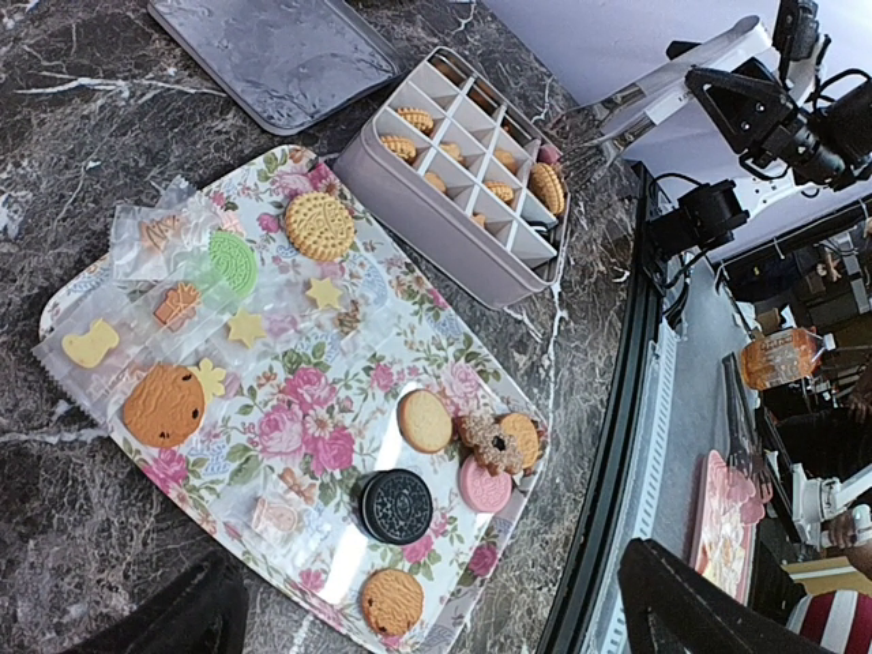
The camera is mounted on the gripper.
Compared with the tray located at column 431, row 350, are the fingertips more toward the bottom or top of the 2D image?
bottom
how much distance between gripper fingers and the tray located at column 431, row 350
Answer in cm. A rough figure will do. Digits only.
24
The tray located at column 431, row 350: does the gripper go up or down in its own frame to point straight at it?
down
